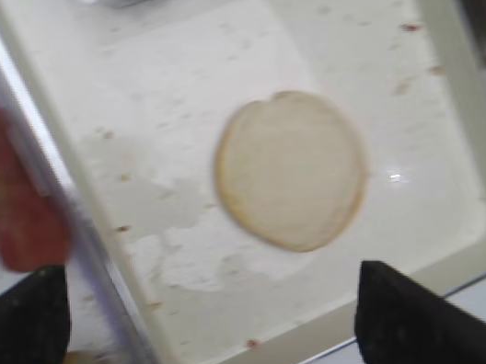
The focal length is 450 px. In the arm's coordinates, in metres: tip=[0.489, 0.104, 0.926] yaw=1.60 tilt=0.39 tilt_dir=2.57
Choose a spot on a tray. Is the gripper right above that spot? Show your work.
Tray: at (431, 259)
Going straight down, the gripper lands at: (154, 226)
Offset right in the image: about 0.180 m
Offset up in the image: about -0.028 m
Image right, in the arm's axes = (cos(yaw), sin(yaw)) = (cos(1.60), sin(1.60)) = (-0.029, 1.000)
Image up, in the arm's axes = (-sin(yaw), cos(yaw)) = (-1.000, -0.029)
Move = offset right * image right + offset up * image up = 0.180 * (-0.029, 1.000) + (-0.028) * (-1.000, -0.029) = (0.023, 0.181) m
New position = tip + move = (0.489, 0.104) + (0.023, 0.181) = (0.512, 0.285) m
Length of the move = sqrt(0.023^2 + 0.181^2) = 0.182 m
Lined up (within 0.02 m)? 0.182 >= 0.02, so no
